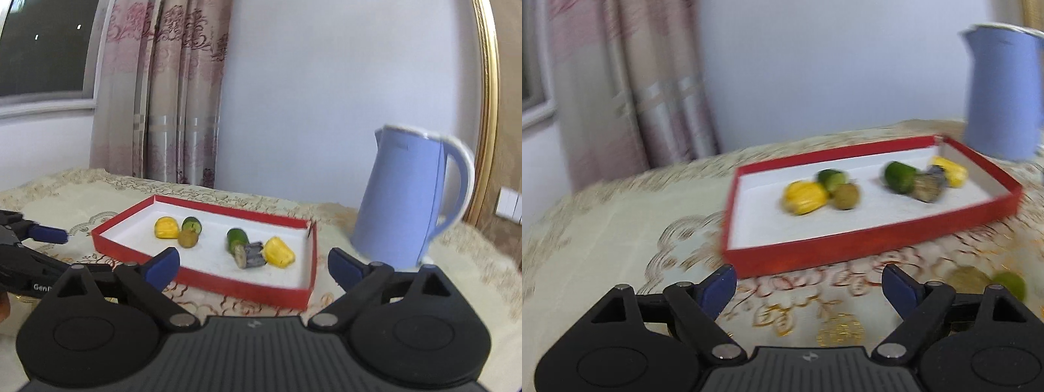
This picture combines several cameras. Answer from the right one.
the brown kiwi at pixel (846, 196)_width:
2.9 centimetres
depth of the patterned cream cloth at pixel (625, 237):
31.3 centimetres
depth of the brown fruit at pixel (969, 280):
16.0 centimetres
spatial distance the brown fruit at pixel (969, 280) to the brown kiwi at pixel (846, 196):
16.4 centimetres
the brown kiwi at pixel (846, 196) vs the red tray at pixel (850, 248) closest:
the red tray
